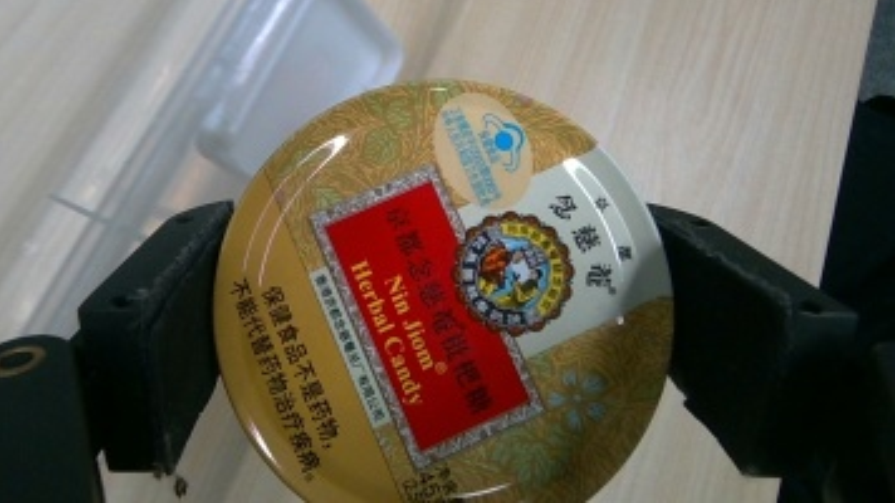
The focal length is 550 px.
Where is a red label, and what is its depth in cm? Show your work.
Location: (446, 358)
Endpoints: (375, 204), (476, 426)
Apparent span = √((476 − 375)² + (426 − 204)²) = 244 px
True span ≈ 3.5 cm
Distance from the camera = focal length × true span / apparent span = 550 × 3.5 / 244 = 7.9 cm
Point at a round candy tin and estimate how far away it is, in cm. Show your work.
Location: (446, 308)
Endpoints: (217, 290), (669, 290)
Apparent span = 669 − 217 = 452 px
True span ≈ 6.7 cm
Distance from the camera = focal length × true span / apparent span = 550 × 6.7 / 452 = 8.2 cm
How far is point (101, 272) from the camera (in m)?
0.217
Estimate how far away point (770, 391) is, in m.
0.067
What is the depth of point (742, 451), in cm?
7.2
